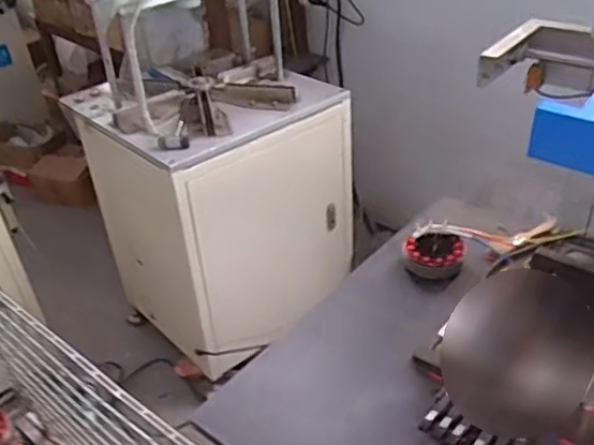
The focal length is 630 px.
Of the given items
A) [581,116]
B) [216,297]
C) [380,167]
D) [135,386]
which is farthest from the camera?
[380,167]

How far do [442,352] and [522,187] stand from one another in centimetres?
105.0

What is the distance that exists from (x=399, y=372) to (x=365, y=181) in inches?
62.95

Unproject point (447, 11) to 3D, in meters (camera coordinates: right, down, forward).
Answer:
(0.420, -0.591, 1.821)

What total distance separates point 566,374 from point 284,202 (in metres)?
1.018

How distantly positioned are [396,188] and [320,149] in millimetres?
658

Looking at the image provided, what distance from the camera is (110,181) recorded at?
1.694 meters

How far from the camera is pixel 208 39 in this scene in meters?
2.040

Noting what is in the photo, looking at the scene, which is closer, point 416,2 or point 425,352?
point 425,352

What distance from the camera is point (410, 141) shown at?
6.953 feet

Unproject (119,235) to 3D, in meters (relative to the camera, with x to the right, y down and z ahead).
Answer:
(-0.502, 0.037, 1.768)

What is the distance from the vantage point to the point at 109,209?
1740mm

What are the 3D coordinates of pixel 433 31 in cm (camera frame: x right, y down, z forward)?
(39.7, -55.6, 189.2)

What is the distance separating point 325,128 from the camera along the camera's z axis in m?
1.644

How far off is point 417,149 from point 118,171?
965mm

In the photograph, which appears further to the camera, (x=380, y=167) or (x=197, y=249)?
(x=380, y=167)

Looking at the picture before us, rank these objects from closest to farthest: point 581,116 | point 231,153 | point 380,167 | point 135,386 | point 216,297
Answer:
point 581,116, point 231,153, point 216,297, point 135,386, point 380,167

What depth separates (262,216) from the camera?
1639 mm

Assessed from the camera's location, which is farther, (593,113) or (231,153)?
(231,153)

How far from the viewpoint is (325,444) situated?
713 millimetres

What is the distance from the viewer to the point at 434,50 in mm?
1909

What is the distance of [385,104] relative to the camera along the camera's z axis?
2.162m

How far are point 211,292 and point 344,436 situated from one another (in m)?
0.953
